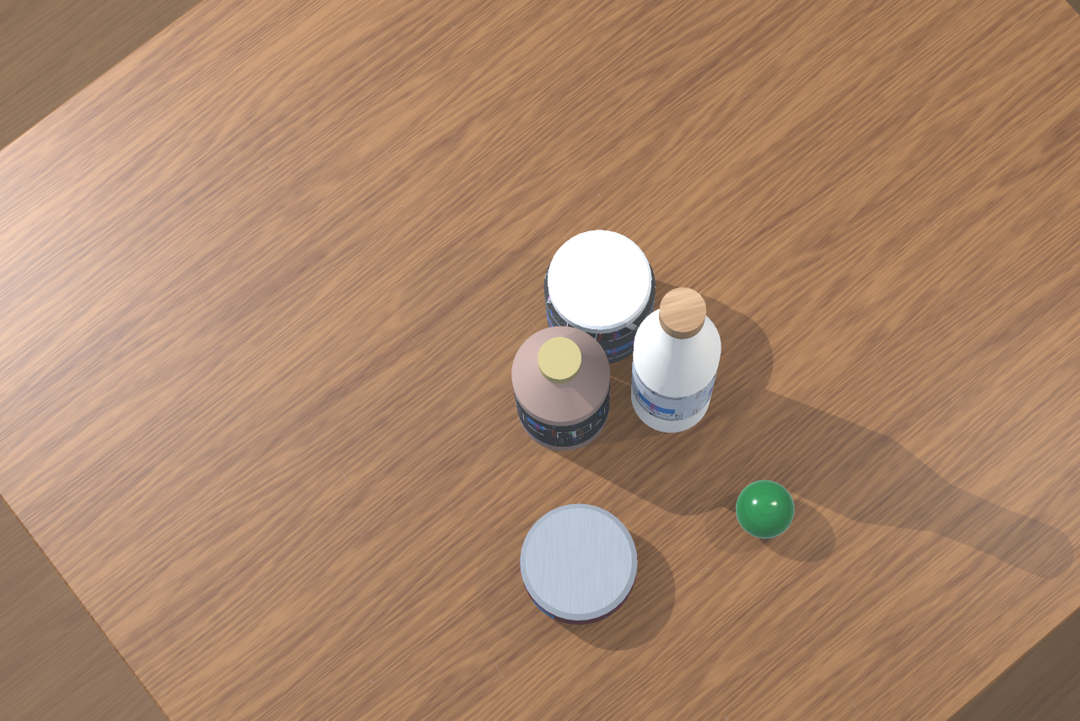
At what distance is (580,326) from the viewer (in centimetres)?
140.0

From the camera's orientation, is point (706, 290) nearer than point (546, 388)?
No

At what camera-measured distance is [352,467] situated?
4.842 ft

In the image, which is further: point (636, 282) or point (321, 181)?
point (321, 181)

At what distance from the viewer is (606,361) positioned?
1385mm

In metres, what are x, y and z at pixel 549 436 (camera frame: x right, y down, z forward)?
(0.007, 0.055, 1.429)

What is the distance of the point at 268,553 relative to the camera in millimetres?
1461

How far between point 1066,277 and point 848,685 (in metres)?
0.355

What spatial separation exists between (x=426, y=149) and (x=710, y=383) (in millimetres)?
320

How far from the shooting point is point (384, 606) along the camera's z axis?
1.449 meters

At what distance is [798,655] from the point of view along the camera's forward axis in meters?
1.431

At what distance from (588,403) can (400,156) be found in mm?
288

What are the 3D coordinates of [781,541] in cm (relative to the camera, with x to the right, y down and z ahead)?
(17.9, 13.4, 145.2)

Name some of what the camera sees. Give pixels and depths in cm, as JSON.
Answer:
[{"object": "bottle", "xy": [675, 363], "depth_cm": 131.6}]

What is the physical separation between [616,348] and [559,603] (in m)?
0.191

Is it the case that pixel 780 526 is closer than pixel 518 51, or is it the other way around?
pixel 780 526

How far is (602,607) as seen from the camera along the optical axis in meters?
1.409

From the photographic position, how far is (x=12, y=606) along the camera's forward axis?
2.096 metres
